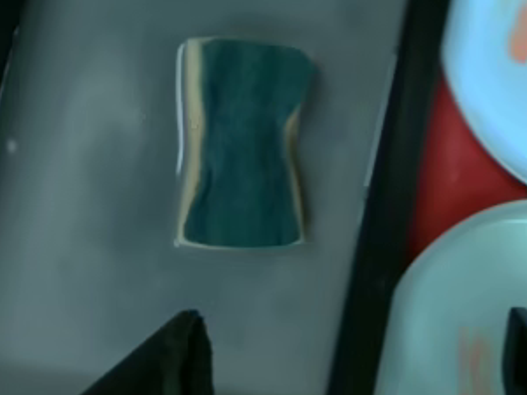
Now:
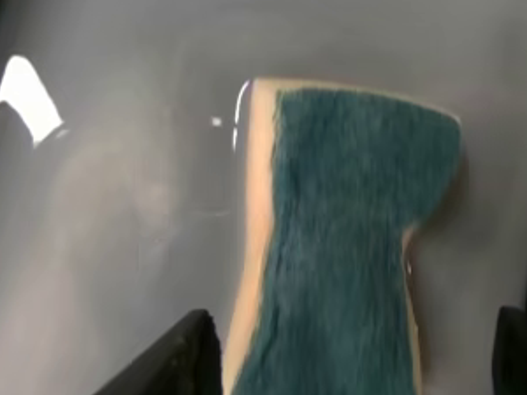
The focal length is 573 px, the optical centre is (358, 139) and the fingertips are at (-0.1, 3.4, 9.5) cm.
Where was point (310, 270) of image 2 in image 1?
[227, 146]
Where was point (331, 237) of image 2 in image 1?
[238, 126]
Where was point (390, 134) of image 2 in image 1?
[267, 63]
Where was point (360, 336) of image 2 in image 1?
[258, 180]
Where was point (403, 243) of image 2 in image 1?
[285, 125]
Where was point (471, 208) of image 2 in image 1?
[329, 101]
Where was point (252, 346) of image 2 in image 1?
[196, 192]
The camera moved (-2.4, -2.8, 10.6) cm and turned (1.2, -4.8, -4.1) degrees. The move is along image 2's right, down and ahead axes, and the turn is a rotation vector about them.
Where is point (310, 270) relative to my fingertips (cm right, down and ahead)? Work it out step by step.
Match in image 1: (227, 146)
Lens distortion: small
With the camera's turn undone = (227, 146) rotated by (-1.2, 4.8, 4.1) degrees = (276, 150)
Shift in y = 150 - 270 = -120 px
Pixels from centre = 150 - 139 = 11 px
Depth = (focal length × move down - pixels from centre × move ahead) / shift = (573 × (-2.8) - 11 × 10.6) / (-120) = (-1604.4 - 116.6) / (-120) = -1721 / (-120) = 14.3 cm
Right of the camera = (x - centre x) × depth / focal length = (310 - 358) × 14.3 / 573 = -1.2 cm
Down from the camera = (y - centre y) × depth / focal length = (270 - 139) × 14.3 / 573 = 3.3 cm
From the fingertips = (right, down, depth) - fingertips = (-1.2, 3.3, 14.3) - (-0.1, 3.4, 9.5) = (-1.1, -0.1, 4.8) cm
Between the fingers? no
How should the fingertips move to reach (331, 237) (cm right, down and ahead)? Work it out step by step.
Match in image 1: (238, 126)
Lens distortion: small
With the camera's turn undone = (238, 126) rotated by (-1.2, 4.8, 4.1) degrees = (288, 131)
Shift in y = 131 - 237 = -106 px
Pixels from centre = 131 - 139 = -8 px
Depth = (focal length × move down - pixels from centre × move ahead) / shift = (573 × (-2.8) - (-8) × 10.6) / (-106) = (-1604.4 - (-84.8)) / (-106) = -1519.6 / (-106) = 14.3 cm
Right of the camera = (x - centre x) × depth / focal length = (331 - 358) × 14.3 / 573 = -0.7 cm
Down from the camera = (y - centre y) × depth / focal length = (237 - 139) × 14.3 / 573 = 2.4 cm
From the fingertips = (right, down, depth) - fingertips = (-0.7, 2.4, 14.3) - (-0.1, 3.4, 9.5) = (-0.6, -1.0, 4.8) cm
Between the fingers? no
